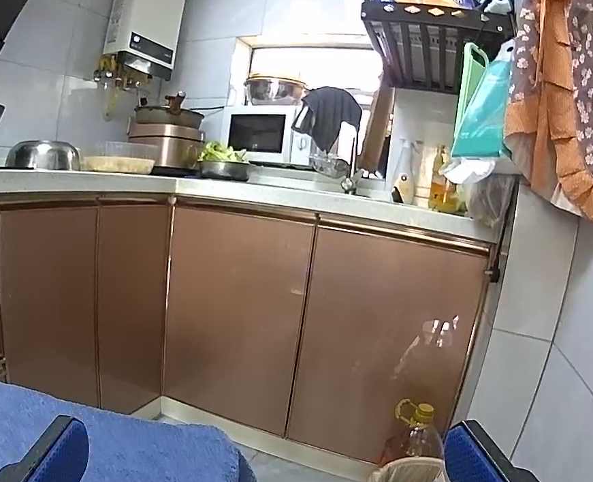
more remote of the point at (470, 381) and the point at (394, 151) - The point at (394, 151)
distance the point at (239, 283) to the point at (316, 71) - 1056 millimeters
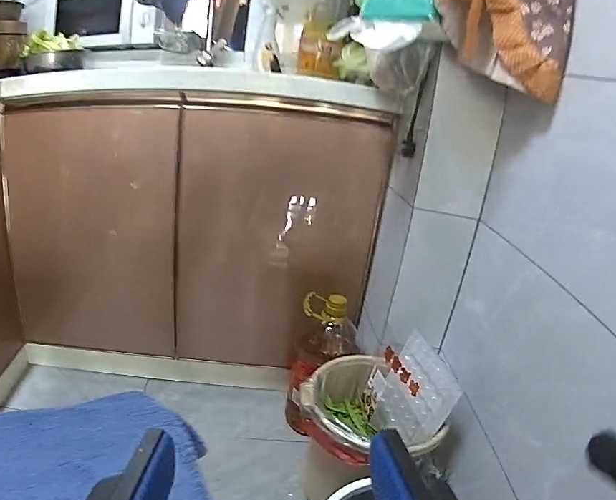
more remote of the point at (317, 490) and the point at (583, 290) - The point at (317, 490)
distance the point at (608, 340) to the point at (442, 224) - 425 millimeters
